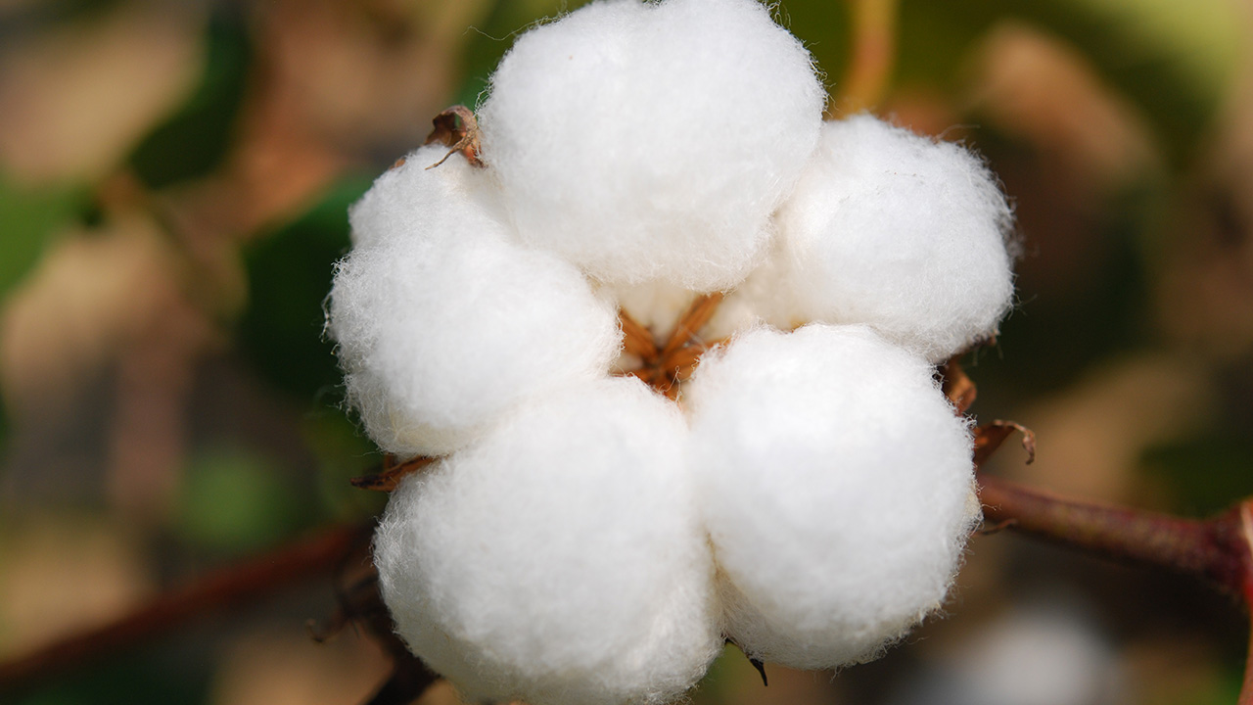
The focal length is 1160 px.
### The cotton lock located at [827, 492] — how wide is it in reality?
0.03 meters.

